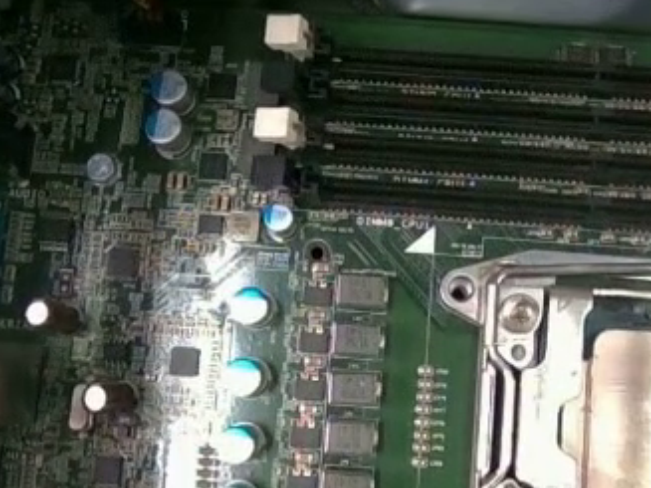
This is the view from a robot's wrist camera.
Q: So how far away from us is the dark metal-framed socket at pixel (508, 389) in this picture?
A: The depth is 6.5in.
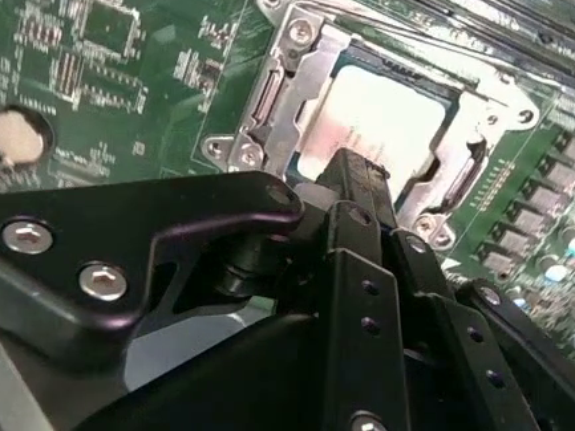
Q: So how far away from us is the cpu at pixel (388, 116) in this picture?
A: The depth is 6.9in.
